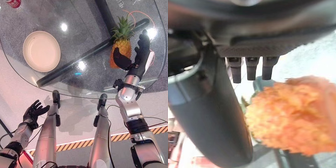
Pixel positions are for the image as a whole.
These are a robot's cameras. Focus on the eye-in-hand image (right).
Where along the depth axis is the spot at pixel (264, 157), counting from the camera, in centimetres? 22.0cm
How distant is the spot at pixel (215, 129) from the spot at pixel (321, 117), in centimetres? 8.4cm
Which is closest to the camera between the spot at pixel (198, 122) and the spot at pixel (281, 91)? the spot at pixel (198, 122)
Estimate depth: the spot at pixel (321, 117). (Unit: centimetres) 10.1cm
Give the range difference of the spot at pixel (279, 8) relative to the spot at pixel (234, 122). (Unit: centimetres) -3.3cm
